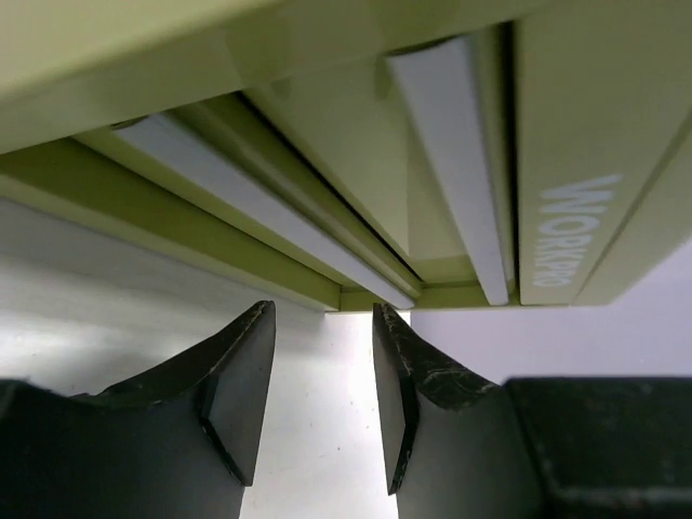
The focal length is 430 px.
> Whether the pale lettering at column 570, row 231 is to the gripper's right.
Yes
> Check whether the drawer fronts at column 325, row 130 sits less than 3 centimetres away from the jaw tips.
No
> How far off is the pale lettering at column 570, row 231 from whoever took this picture? Roughly is fine. Don't use digits.
Fourteen centimetres
